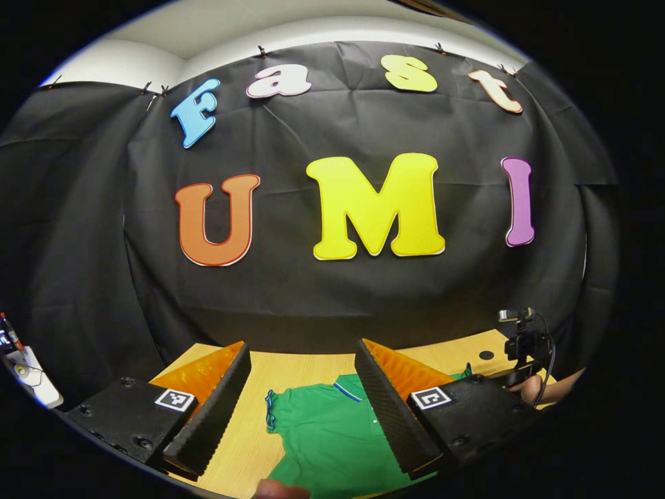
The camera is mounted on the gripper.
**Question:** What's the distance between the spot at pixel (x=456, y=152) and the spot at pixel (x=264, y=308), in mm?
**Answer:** That's roughly 736 mm.

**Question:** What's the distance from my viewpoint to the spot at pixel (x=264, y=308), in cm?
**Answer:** Close to 55.5 cm.

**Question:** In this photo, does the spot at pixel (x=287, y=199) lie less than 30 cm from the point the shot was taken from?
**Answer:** No.

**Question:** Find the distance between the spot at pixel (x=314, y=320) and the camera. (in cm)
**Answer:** Looks like 55.7 cm.

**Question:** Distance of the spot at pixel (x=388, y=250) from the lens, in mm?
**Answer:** Roughly 533 mm.

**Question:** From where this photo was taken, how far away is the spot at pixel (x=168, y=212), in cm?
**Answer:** Somewhere near 57.0 cm.

